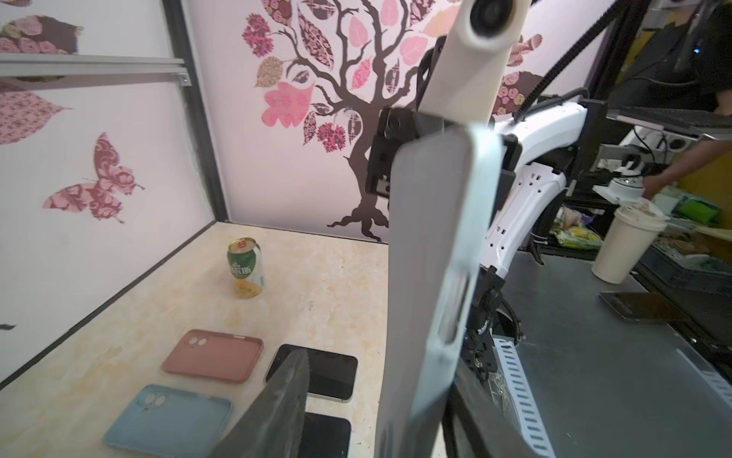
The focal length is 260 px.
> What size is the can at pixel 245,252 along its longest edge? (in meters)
0.12 m.
